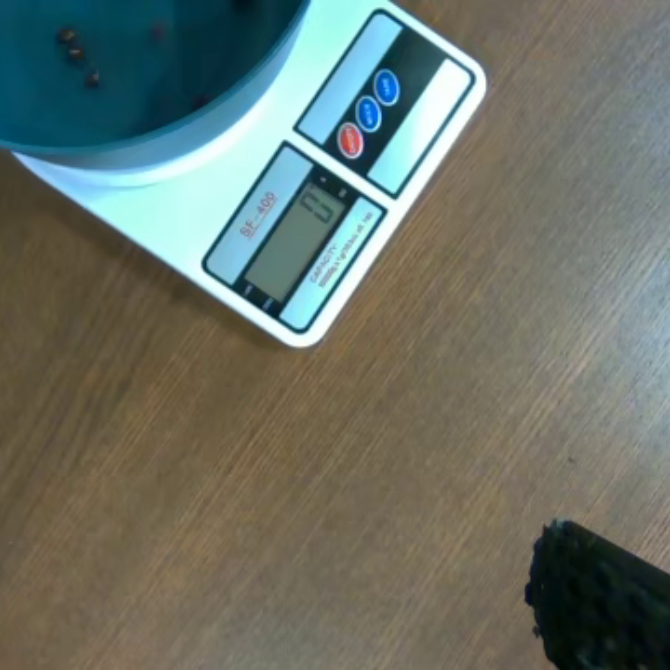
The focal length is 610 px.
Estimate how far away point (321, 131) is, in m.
0.27
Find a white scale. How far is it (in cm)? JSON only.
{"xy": [272, 213], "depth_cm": 26.8}
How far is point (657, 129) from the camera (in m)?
0.28
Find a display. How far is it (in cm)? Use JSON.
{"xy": [306, 226], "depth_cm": 26.9}
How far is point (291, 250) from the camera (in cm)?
26.9
